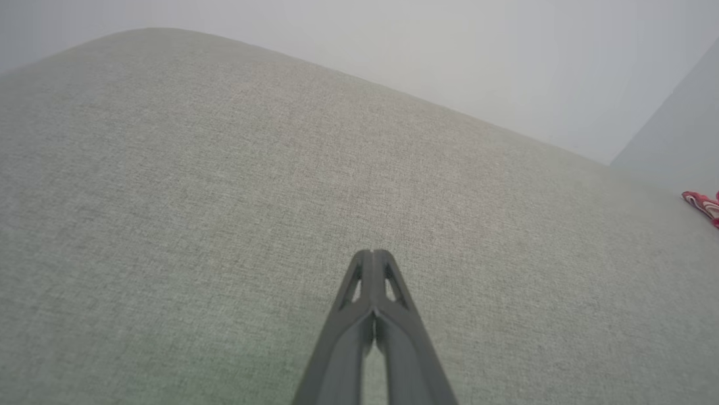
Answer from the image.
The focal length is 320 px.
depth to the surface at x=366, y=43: 23.6in.
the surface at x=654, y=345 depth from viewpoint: 7.7in.
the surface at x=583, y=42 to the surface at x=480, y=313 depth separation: 14.1in.
